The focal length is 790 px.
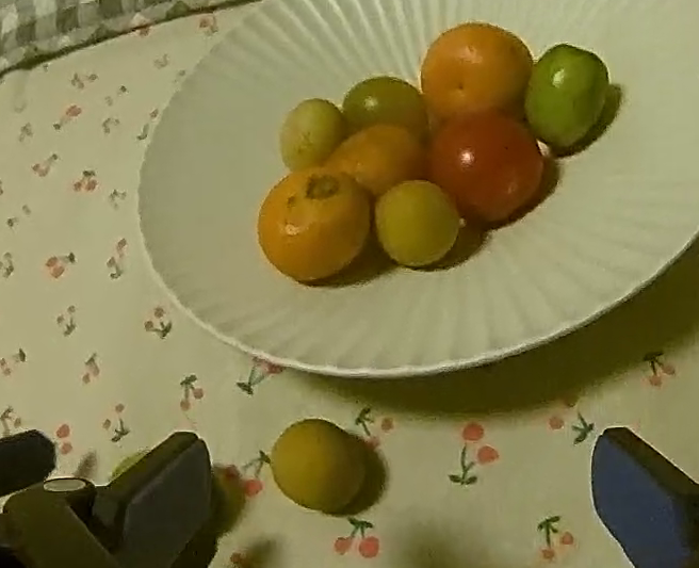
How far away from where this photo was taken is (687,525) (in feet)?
0.30

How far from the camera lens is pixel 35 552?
7.8 cm

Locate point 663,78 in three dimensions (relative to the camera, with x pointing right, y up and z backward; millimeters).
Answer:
(105, 69, -247)

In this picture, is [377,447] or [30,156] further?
[30,156]

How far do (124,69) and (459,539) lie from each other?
0.32 metres

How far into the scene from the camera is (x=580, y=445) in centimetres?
21.3

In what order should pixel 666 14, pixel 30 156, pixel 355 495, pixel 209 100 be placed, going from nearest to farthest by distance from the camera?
pixel 355 495 → pixel 666 14 → pixel 209 100 → pixel 30 156

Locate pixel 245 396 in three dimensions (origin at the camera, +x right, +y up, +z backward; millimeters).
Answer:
(-35, -37, -260)

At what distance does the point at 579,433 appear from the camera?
0.21m

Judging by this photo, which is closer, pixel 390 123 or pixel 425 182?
pixel 425 182

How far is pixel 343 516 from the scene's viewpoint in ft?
0.74

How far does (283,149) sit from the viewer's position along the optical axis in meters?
0.28

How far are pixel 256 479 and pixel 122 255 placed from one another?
0.12 meters

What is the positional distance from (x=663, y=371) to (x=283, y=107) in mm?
179

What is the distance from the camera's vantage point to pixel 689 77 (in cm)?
23.8

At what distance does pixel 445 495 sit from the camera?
21.9 cm

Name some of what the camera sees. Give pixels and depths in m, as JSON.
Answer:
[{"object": "yellow fruit", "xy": [320, 464], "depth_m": 0.217}]

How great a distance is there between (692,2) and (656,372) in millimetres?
133
